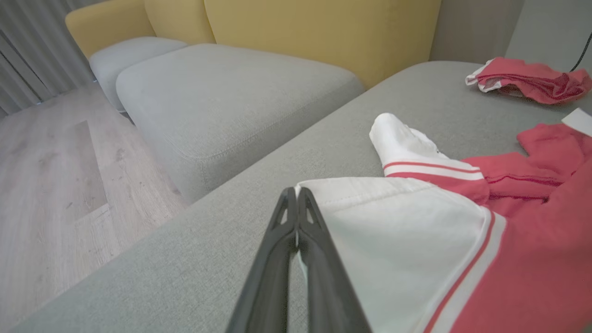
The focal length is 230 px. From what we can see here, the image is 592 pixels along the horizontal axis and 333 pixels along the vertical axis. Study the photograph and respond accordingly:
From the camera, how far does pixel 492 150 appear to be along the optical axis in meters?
0.274

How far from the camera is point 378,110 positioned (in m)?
0.393

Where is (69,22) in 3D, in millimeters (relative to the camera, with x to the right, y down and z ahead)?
(-1827, -1241, 1690)

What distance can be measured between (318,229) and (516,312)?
0.487ft

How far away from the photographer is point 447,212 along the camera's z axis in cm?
14.0

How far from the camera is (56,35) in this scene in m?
2.125

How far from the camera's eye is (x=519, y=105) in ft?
1.123

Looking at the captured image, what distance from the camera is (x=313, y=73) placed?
629mm

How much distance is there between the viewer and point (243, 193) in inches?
11.84

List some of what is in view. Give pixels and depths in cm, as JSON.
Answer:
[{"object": "yellow backrest", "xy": [300, 32], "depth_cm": 78.3}, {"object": "wooden floor", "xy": [56, 185], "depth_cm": 105.0}]

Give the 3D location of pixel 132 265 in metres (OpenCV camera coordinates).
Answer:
(-0.187, 0.102, 0.251)

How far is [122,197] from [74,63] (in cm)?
256.4

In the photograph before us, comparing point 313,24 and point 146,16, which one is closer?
point 313,24

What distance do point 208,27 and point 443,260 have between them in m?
1.582

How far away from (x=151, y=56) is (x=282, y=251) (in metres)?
1.554

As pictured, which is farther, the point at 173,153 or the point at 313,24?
the point at 313,24

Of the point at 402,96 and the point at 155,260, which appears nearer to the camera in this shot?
the point at 155,260

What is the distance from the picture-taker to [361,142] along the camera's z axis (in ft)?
1.076
